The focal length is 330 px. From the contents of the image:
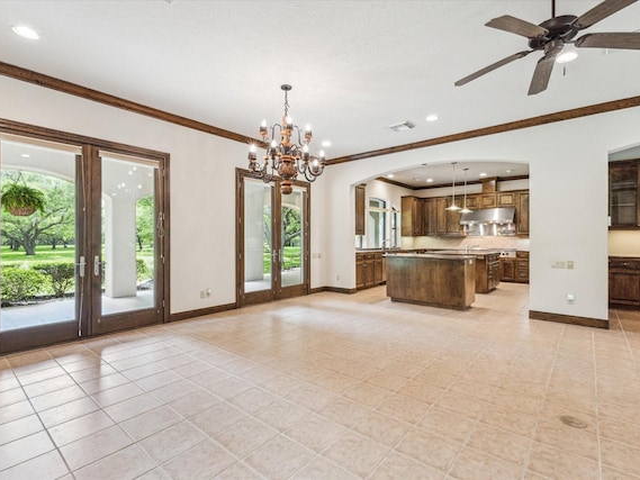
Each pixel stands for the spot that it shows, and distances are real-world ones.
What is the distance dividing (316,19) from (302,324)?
3.83m

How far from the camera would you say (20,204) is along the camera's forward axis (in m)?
3.72

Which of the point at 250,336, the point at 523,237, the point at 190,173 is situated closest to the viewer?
the point at 250,336

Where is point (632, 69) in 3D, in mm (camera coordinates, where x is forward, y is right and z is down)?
(3651, 3471, -1898)

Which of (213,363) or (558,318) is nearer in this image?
(213,363)

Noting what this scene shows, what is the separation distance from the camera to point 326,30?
115 inches

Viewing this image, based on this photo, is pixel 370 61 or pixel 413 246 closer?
pixel 370 61

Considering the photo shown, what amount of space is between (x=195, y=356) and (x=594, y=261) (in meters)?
5.52

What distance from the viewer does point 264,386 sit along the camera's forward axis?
2880 millimetres

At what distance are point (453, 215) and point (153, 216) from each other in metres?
8.79

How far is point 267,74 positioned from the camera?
370 cm

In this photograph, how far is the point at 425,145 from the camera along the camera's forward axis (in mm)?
6305

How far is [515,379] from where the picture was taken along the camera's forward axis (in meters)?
3.02

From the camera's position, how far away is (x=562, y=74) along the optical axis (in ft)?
12.4

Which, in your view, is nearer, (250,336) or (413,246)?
(250,336)

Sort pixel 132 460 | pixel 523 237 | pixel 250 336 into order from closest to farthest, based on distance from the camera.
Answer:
pixel 132 460 < pixel 250 336 < pixel 523 237

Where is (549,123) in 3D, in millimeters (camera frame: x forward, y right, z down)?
(5042, 3525, -1798)

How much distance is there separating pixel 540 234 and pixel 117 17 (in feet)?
19.6

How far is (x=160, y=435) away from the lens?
85.1 inches

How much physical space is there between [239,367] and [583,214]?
204 inches

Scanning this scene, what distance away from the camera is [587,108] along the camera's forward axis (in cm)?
469

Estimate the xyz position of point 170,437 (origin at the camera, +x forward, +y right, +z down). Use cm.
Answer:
(214, -99, 131)

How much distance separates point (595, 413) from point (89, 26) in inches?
205
